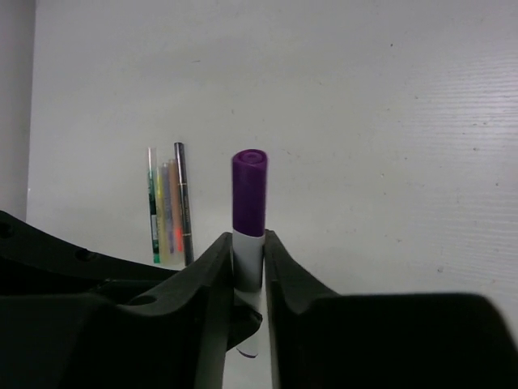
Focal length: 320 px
Input: Can you tell whether the purple cap is broader than 0.96 in?
A: No B: Yes
Output: A
Input: how long is the thing, the purple cap
A: 2.3 in B: 4.4 in C: 0.6 in D: 1.2 in
Output: D
Input: What's the distance from my viewpoint to the purple cap?
A: 8.5 in B: 4.1 in
Output: B
